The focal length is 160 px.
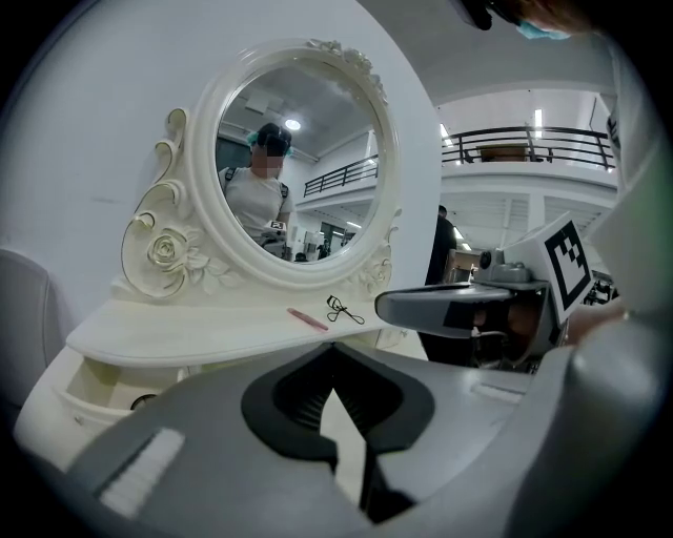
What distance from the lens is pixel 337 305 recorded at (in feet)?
1.20

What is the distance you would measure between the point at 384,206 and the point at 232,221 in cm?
41.4

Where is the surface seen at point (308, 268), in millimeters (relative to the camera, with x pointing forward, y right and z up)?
(334, -55, -3)

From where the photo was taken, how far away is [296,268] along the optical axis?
312 millimetres

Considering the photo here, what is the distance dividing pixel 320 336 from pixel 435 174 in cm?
100.4

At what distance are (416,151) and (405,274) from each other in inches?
21.04

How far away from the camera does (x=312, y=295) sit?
13.99 inches

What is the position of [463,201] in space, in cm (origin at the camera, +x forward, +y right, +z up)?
(250.7, 255.5, 131.3)

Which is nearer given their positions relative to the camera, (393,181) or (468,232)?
(393,181)

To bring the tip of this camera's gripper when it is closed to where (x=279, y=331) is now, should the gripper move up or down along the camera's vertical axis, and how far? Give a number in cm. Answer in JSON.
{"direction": "down", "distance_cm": 4.8}

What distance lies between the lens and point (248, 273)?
0.868ft

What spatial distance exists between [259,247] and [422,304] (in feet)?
0.84

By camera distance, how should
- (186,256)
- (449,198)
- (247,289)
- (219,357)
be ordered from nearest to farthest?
1. (219,357)
2. (186,256)
3. (247,289)
4. (449,198)

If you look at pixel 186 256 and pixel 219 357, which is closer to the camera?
pixel 219 357

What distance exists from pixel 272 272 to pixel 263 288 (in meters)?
0.04

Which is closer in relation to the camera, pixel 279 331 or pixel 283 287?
pixel 279 331

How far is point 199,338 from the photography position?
156 mm

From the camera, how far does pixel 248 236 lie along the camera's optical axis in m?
0.24

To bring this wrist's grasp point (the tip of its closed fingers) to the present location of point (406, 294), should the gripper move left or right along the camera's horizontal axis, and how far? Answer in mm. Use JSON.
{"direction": "right", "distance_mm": 42}

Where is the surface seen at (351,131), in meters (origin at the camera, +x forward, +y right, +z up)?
(3.696, 0.491, 3.865)

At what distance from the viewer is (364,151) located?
3902mm

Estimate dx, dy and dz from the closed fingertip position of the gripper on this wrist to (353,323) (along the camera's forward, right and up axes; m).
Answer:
(0.210, 0.032, -0.064)

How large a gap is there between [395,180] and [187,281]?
58.7cm

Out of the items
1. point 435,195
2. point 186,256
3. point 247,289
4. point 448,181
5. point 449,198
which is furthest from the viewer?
point 449,198

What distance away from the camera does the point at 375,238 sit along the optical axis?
17.62 inches

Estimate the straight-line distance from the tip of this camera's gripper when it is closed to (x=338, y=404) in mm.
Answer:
190

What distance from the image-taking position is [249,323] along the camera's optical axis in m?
0.23
